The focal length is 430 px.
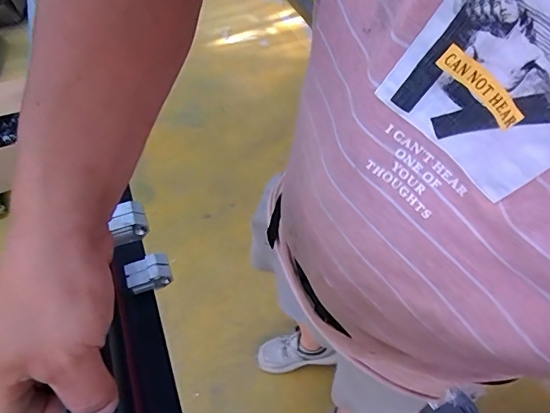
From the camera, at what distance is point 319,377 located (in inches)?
50.87

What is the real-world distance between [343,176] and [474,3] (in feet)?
0.466

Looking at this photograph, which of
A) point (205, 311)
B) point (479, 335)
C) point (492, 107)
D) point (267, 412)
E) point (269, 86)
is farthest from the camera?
point (269, 86)

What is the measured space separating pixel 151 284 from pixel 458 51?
33.2 cm

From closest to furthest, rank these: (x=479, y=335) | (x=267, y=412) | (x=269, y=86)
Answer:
(x=479, y=335)
(x=267, y=412)
(x=269, y=86)

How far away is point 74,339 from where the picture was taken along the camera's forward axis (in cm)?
21.3

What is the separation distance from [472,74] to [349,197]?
12.4 centimetres

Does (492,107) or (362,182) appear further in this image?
(362,182)

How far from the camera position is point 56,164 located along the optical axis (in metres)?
0.212

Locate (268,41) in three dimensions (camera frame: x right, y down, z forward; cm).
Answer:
(-3.5, -89.4, 231.8)

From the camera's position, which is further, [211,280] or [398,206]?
[211,280]

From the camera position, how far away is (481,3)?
0.190 metres

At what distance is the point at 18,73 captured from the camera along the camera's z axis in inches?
81.33

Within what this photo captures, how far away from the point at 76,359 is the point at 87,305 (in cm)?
2.7

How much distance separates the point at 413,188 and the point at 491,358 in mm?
129

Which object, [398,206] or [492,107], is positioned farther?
[398,206]

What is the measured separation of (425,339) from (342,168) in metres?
0.145

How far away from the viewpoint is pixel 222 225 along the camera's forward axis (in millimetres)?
1609

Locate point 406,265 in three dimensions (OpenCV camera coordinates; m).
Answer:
(0.094, 0.042, 0.308)

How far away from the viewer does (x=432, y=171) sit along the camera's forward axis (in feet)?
0.855

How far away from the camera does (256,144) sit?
181.1 centimetres

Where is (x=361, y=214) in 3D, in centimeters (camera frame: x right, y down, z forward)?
(6.3, 0.6, 31.3)

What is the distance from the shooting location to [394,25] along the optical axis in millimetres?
221
